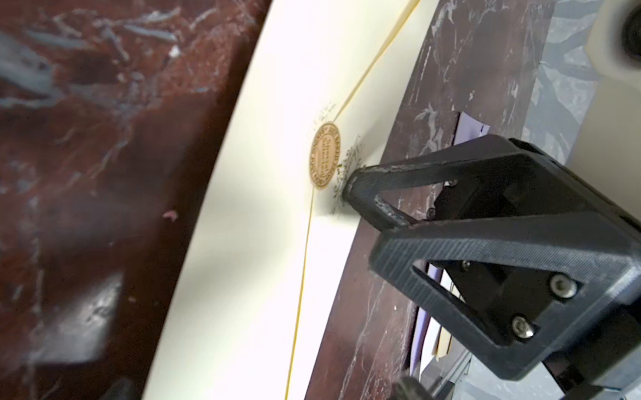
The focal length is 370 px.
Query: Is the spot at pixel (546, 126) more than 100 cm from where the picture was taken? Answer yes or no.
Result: No.
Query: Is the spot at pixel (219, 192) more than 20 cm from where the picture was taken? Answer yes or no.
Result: No.
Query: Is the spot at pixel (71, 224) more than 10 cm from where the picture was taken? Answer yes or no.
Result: No.
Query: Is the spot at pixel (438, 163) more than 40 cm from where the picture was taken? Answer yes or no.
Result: No.
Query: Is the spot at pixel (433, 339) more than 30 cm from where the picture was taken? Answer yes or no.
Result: Yes.
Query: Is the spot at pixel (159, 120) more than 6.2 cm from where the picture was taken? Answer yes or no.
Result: Yes.
